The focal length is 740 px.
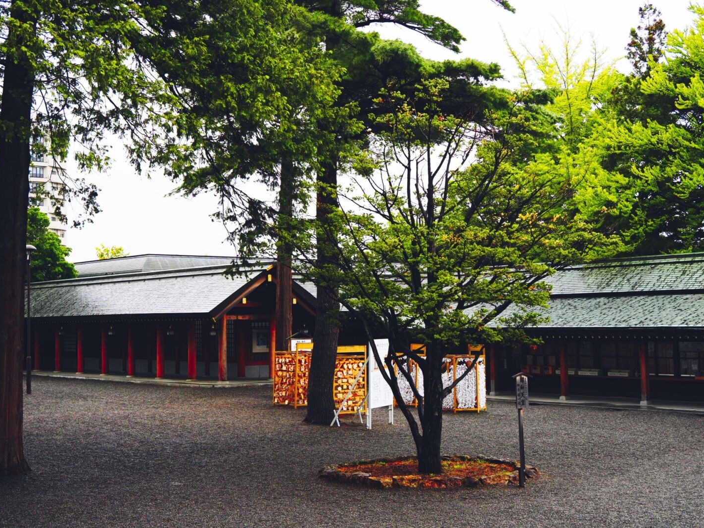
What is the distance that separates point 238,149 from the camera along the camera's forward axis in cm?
1273

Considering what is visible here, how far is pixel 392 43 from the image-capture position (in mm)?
16030

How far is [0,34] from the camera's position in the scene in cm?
1204

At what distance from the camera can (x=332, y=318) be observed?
1303cm

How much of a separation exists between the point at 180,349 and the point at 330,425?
16.2 metres

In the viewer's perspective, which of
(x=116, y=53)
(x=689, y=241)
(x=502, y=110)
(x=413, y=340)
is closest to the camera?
(x=116, y=53)

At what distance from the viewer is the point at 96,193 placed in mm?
14091

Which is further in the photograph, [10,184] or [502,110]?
[502,110]

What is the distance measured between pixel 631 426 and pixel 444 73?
9104 millimetres

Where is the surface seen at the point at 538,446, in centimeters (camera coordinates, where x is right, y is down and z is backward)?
(360, 354, -1439)

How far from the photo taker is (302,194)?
13.9m

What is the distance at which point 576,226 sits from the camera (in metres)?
12.2

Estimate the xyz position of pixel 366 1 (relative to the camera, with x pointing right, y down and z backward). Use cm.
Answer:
(34, -604, -1711)

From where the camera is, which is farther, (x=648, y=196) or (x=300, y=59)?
(x=648, y=196)

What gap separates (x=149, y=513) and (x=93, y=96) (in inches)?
226

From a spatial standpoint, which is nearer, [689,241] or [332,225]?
[332,225]

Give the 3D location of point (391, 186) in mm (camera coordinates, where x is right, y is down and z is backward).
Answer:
(663, -1309, -12601)

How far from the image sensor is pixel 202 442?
15.2 meters

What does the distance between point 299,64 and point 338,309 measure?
4.66 meters

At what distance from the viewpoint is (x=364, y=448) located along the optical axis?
47.3ft

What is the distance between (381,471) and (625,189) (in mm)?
23975

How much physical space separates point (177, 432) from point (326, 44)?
31.6 feet

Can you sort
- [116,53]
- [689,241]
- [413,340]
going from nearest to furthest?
[116,53]
[413,340]
[689,241]
